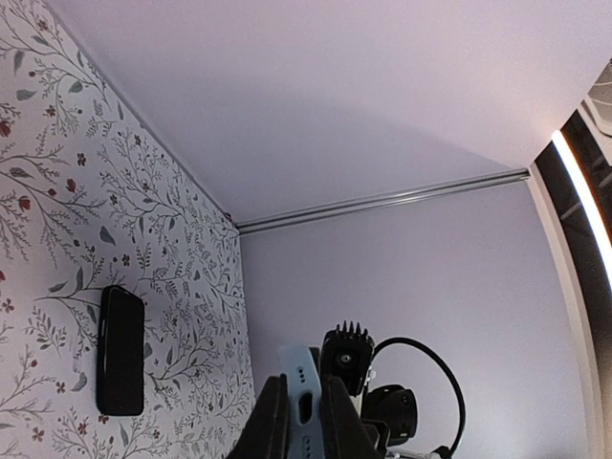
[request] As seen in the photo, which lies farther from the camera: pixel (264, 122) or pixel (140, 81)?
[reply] The more distant is pixel (264, 122).
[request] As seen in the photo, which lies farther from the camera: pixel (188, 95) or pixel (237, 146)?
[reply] The more distant is pixel (237, 146).
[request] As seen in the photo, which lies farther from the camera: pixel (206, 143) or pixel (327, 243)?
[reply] The more distant is pixel (327, 243).
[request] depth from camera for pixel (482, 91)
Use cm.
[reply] Somewhere near 54.4 cm.
